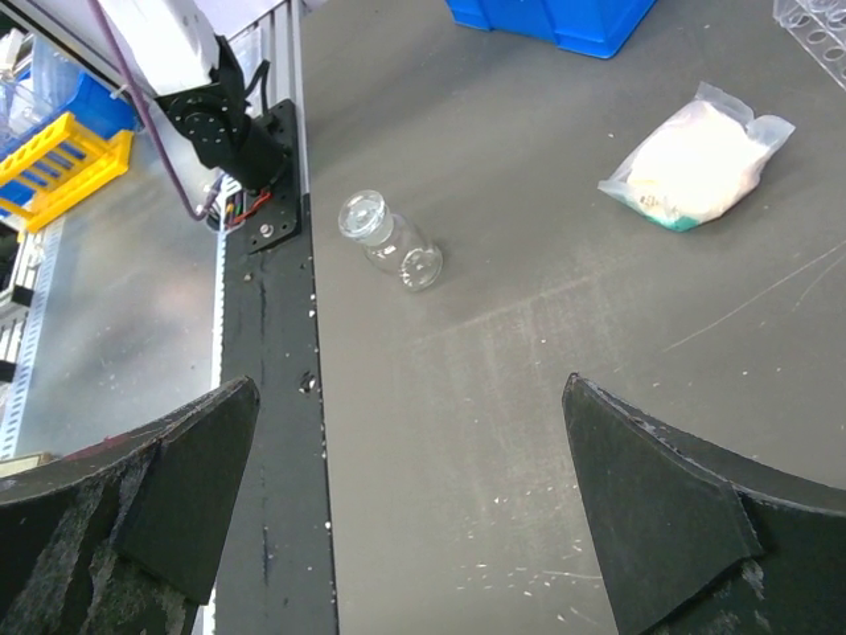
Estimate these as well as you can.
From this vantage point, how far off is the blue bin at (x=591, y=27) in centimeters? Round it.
It's 40 cm away.
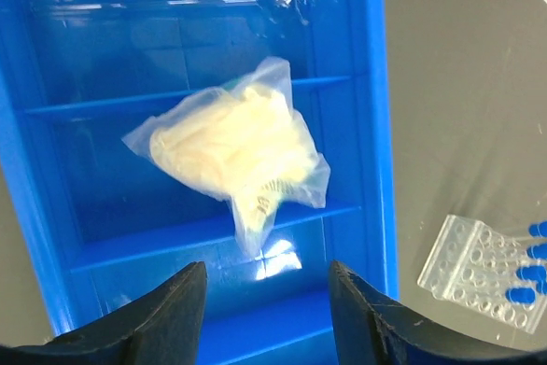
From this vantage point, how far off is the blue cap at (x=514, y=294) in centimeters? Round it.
It's 28 cm away.
